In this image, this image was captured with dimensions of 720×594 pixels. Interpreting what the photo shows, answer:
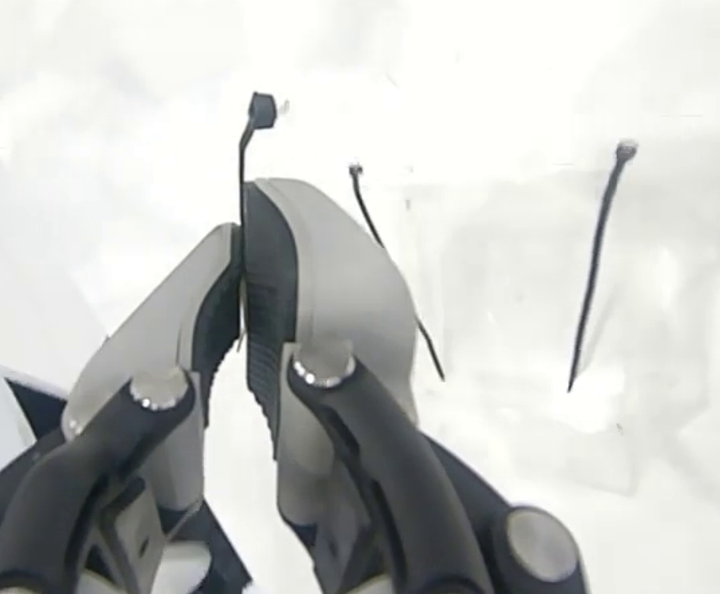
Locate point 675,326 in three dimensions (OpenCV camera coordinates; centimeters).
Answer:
(9.5, 0.7, 21.5)

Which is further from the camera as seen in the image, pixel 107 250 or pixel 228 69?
pixel 107 250

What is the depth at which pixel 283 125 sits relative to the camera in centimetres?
28.1

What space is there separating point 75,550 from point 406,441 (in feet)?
0.14

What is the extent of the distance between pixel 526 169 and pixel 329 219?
0.464 feet

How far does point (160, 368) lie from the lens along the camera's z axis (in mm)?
86

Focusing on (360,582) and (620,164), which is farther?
(620,164)

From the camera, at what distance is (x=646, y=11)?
20.2cm

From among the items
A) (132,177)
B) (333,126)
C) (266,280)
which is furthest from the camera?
(132,177)

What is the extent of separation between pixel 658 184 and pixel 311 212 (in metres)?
0.14

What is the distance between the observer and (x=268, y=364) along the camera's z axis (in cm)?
10.8

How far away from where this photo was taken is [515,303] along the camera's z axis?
23.9cm

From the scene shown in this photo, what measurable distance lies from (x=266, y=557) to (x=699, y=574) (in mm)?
191

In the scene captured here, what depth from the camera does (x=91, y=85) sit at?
1.166 ft

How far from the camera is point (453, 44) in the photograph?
0.767 feet

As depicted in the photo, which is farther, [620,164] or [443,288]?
[443,288]

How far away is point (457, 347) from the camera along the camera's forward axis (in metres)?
0.25

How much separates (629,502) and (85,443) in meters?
0.20

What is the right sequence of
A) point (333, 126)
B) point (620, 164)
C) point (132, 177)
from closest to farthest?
1. point (620, 164)
2. point (333, 126)
3. point (132, 177)

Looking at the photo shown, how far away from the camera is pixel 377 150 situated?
258 millimetres

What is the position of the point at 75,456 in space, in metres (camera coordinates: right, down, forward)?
(-0.036, 0.020, 0.073)

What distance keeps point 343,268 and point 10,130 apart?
440 millimetres

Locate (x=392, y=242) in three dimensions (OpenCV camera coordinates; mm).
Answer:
(11, -25, 261)
